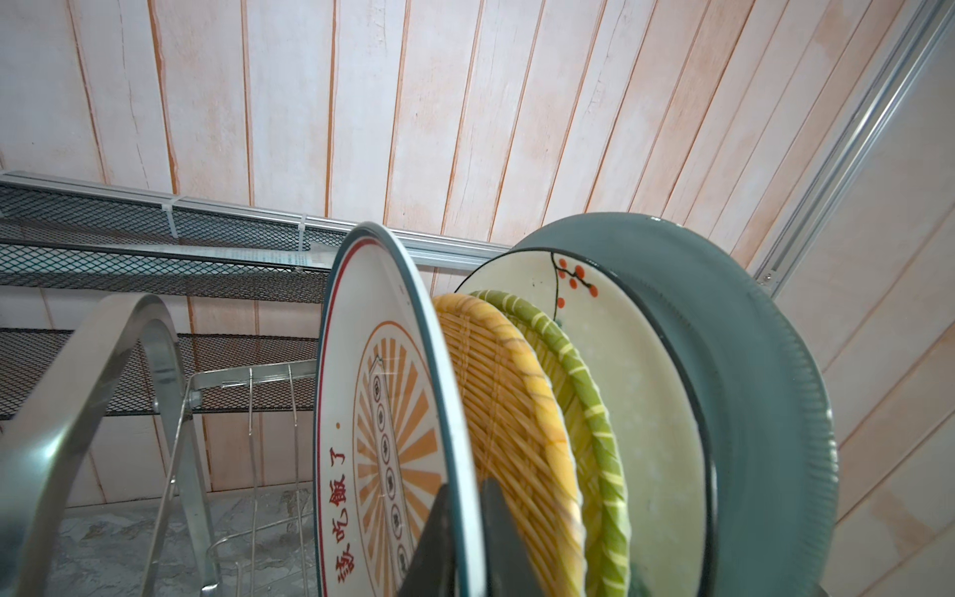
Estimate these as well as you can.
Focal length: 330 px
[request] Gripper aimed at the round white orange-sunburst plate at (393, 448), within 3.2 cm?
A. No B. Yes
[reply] A.
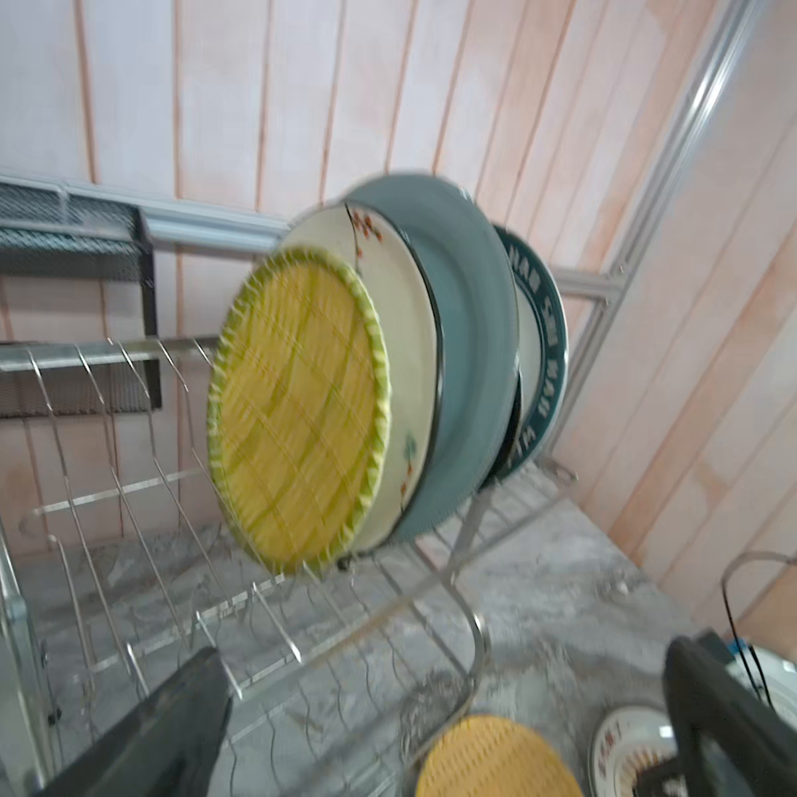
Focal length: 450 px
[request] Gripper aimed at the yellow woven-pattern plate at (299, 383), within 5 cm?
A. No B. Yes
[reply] A.
